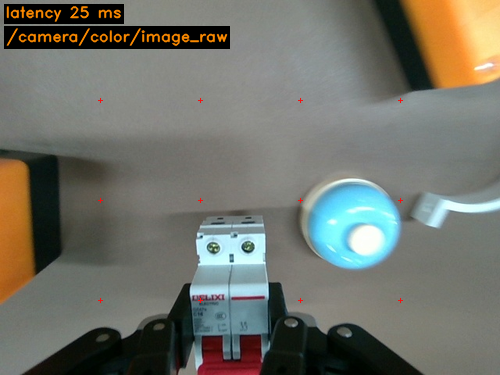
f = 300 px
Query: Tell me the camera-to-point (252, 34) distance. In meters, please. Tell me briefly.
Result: The camera sees point (252, 34) at a depth of 0.186 meters.
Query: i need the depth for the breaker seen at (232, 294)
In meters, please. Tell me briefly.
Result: The estimated depth of the breaker seen at (232, 294) from the camera is 0.135 meters.
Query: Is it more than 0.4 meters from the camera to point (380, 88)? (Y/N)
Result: N
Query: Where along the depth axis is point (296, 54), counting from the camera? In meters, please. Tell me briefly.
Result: From the viewpoint of this photo, point (296, 54) is 0.190 meters away.
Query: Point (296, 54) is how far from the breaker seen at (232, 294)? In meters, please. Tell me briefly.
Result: The real-world distance between the breaker seen at (232, 294) and point (296, 54) is approximately 0.148 meters.
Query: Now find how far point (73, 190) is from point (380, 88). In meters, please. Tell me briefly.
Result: Going straight from point (380, 88) to point (73, 190) covers 0.217 meters.
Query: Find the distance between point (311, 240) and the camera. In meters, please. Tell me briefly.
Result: The distance between the lens and point (311, 240) is 0.196 meters.
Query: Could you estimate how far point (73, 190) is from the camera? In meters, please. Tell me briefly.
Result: The estimated depth of point (73, 190) from the camera is 0.206 meters.
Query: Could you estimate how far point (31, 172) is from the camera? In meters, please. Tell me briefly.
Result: Point (31, 172) is at a depth of 0.176 meters.
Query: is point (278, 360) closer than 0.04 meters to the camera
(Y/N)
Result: N
